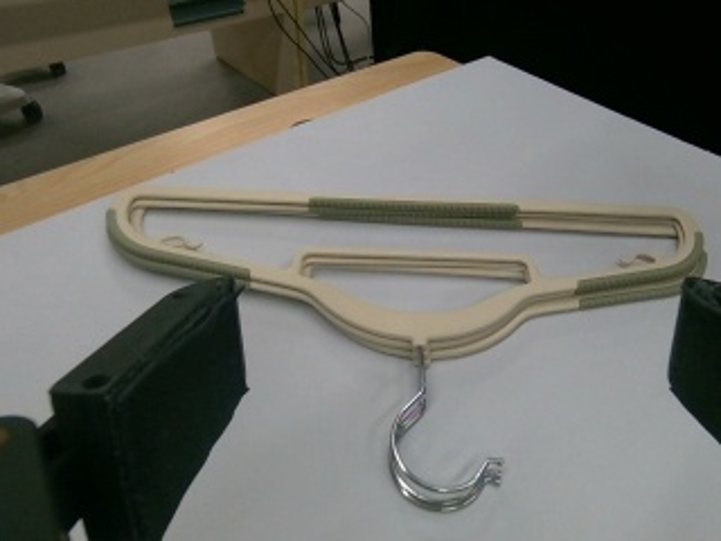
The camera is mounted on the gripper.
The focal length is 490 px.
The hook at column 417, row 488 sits 22 centimetres from the camera.
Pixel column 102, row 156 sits 46 centimetres from the camera.
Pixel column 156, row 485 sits 7 centimetres from the camera.
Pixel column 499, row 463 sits 23 centimetres from the camera.
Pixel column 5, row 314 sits 30 centimetres from the camera.
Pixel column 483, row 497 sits 22 centimetres from the camera.
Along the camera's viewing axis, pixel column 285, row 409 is 25 centimetres out.
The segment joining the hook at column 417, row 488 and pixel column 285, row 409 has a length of 8 centimetres.
